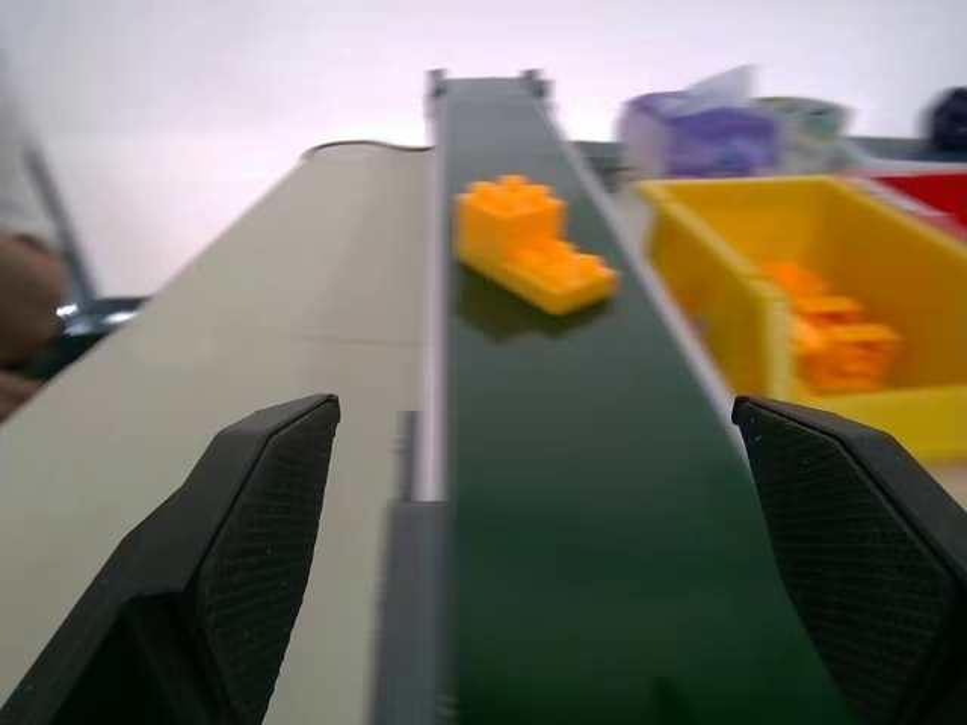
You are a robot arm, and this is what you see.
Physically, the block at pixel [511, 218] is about 7.2 cm in length.
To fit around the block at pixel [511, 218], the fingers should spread 4.1 cm.
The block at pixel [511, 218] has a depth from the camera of 22.5 cm.
